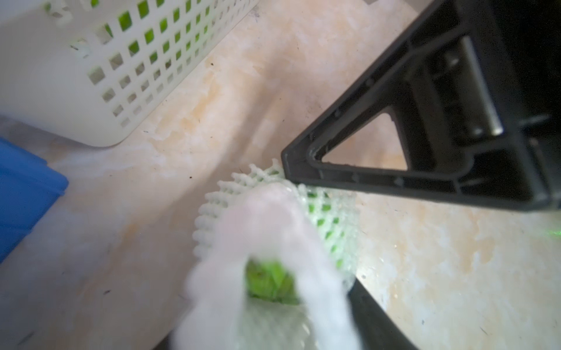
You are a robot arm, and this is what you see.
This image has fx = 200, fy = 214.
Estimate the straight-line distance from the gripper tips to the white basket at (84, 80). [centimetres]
12
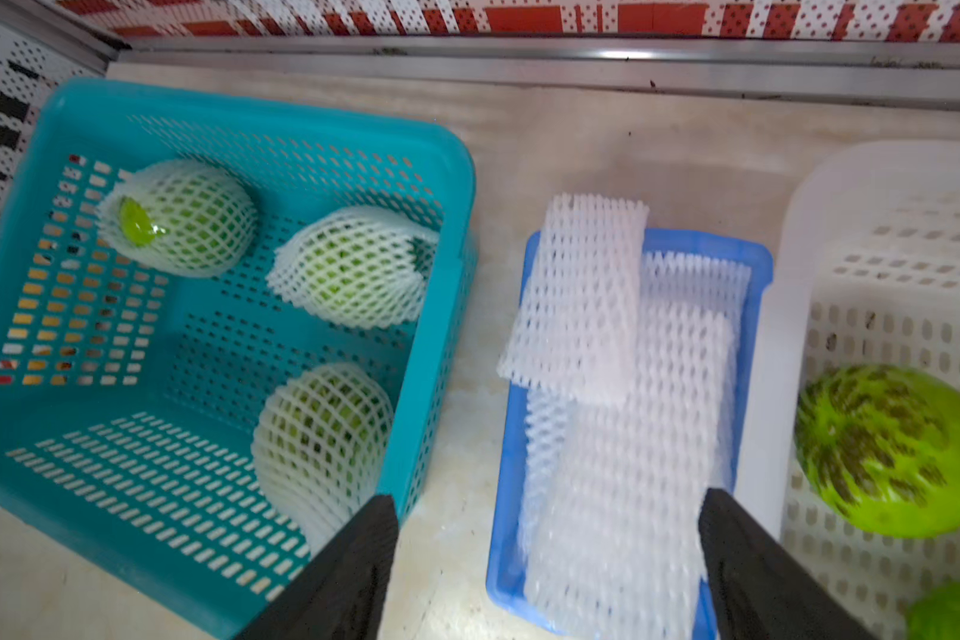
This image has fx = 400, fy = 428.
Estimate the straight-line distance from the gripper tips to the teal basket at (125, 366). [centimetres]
44
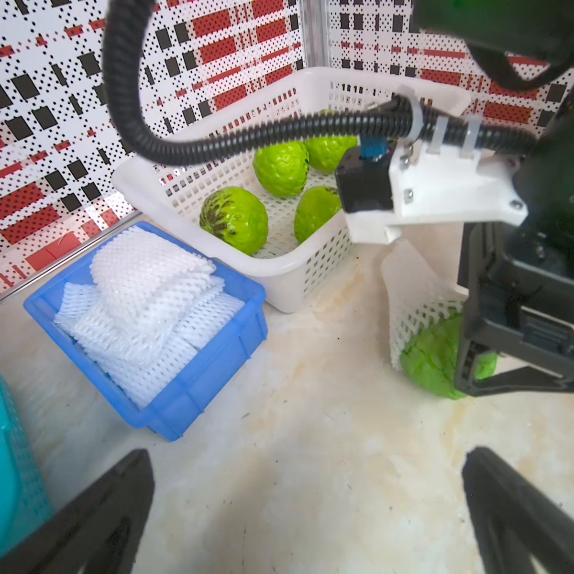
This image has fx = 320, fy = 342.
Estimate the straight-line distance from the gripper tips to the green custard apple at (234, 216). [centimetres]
27
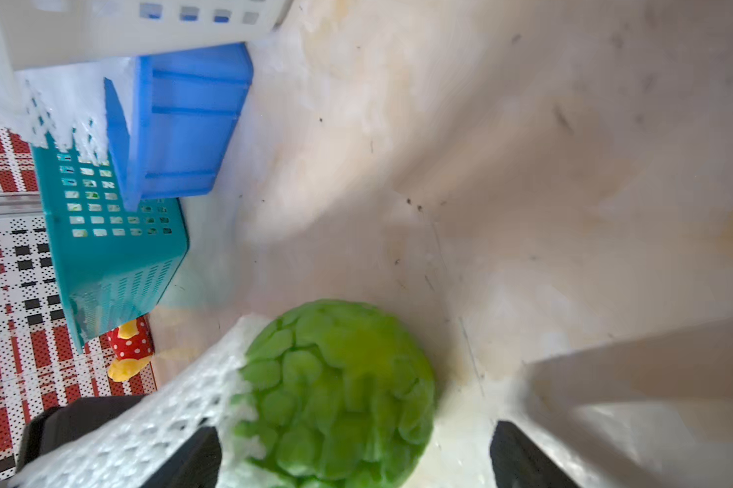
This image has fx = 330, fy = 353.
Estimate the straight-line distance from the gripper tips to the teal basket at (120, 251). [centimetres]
29
